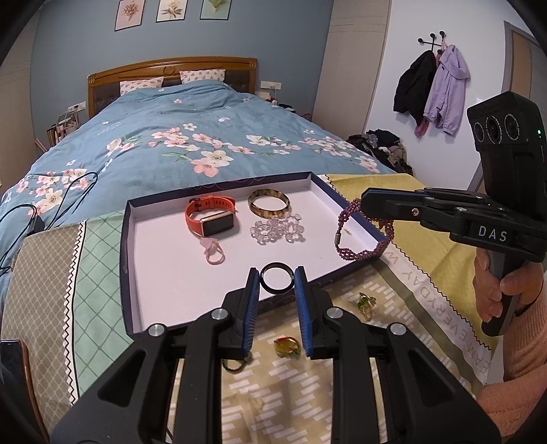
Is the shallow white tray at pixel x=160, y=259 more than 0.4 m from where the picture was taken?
No
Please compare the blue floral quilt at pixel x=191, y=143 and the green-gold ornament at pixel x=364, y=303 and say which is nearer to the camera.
The green-gold ornament
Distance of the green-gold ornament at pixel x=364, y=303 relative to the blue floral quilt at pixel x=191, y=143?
0.633 m
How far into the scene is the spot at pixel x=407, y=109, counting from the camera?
1.276 m
